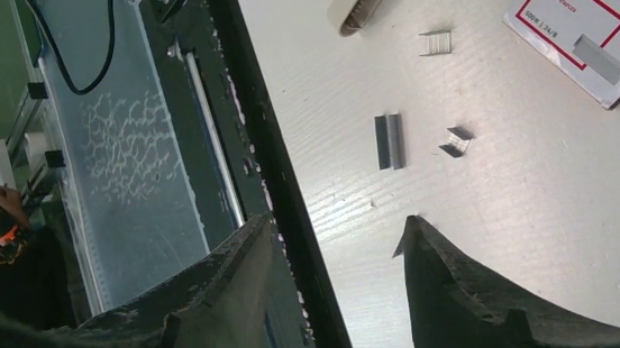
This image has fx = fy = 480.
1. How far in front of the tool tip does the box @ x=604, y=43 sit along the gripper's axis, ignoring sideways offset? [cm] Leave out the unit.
9.4
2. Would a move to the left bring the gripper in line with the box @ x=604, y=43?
no
